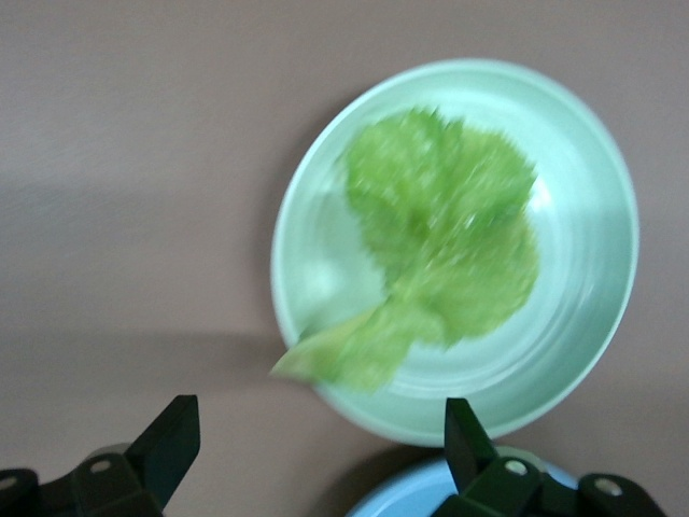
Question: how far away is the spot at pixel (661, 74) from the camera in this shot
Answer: Estimated at 24.1 centimetres.

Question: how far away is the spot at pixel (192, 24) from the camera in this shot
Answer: Estimated at 20.0 centimetres.

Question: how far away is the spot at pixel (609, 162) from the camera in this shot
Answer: Estimated at 21.7 centimetres.

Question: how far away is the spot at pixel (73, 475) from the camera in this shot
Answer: Estimated at 10.2 centimetres.

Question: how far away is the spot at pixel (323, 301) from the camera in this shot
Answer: Estimated at 21.9 centimetres.

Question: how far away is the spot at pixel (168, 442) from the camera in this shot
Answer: Estimated at 12.6 centimetres.

